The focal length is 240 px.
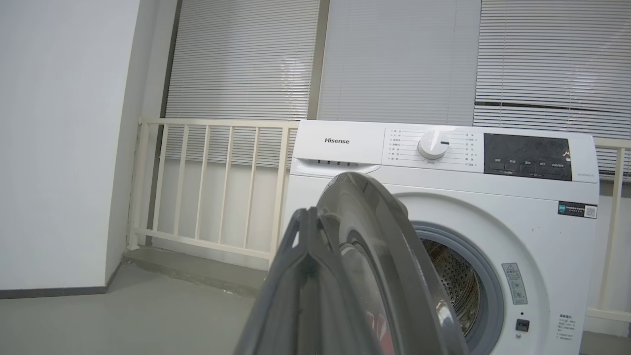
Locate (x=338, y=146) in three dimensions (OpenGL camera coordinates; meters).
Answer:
(0.052, 0.056, -0.518)

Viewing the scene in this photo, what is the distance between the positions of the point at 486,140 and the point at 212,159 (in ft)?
3.819

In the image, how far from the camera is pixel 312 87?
113.1 cm

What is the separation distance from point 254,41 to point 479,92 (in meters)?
1.066

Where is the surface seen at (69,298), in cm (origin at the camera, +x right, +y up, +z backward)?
(-103.0, -52.4, -96.5)

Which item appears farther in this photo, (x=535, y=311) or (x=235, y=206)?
(x=235, y=206)

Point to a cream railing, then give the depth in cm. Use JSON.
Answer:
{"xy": [211, 187], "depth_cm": 124.3}

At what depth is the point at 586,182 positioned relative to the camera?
1.325ft

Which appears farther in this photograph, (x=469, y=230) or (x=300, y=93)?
(x=300, y=93)

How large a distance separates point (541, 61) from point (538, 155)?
78.3 cm

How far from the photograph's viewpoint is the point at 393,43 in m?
1.048

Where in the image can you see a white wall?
(59,147)

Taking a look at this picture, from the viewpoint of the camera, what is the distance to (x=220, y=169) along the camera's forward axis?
4.042 ft

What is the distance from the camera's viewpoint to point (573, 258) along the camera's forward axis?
0.397 meters

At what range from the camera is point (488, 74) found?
3.161ft

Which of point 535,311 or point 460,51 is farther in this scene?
point 460,51

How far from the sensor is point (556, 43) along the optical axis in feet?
2.923

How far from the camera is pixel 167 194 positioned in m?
1.323

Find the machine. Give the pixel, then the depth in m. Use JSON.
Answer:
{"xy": [345, 143], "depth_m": 0.515}

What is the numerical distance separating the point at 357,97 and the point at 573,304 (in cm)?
92.4
